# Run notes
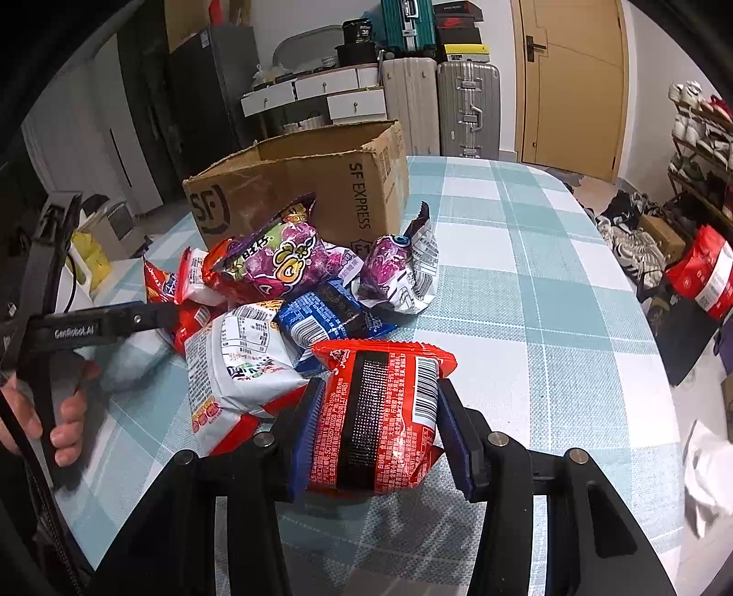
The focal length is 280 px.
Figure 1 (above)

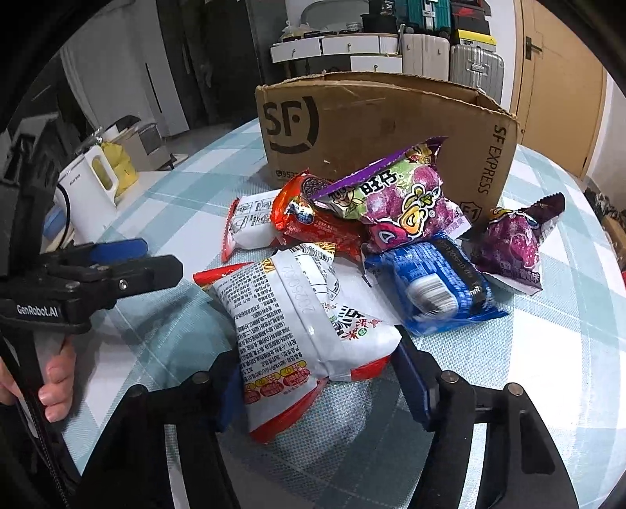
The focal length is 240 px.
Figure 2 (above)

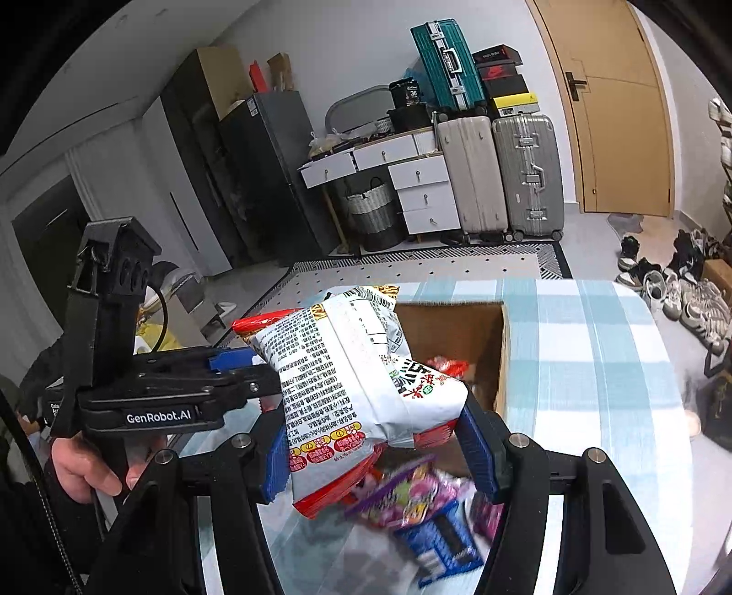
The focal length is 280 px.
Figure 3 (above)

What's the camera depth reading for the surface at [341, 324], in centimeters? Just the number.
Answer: 10.2
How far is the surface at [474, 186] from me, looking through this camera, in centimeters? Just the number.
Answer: 140.0
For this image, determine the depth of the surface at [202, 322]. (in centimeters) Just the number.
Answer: 159.1
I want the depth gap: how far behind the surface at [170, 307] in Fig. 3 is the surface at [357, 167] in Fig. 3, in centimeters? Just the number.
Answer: 52.2
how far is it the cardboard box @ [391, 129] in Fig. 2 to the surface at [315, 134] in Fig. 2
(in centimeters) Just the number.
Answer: 5.9
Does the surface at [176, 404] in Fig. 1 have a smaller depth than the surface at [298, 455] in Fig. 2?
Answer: No
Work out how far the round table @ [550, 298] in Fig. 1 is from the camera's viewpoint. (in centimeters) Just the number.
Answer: 19.4
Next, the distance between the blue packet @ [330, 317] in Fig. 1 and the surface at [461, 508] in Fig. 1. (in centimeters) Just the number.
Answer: 12.9
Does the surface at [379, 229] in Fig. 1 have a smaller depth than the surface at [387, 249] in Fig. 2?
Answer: No
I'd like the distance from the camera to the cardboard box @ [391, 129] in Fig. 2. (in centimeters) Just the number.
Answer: 13.0
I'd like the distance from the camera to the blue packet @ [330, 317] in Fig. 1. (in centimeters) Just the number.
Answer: 16.8
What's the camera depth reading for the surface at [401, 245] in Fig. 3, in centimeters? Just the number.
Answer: 191.2
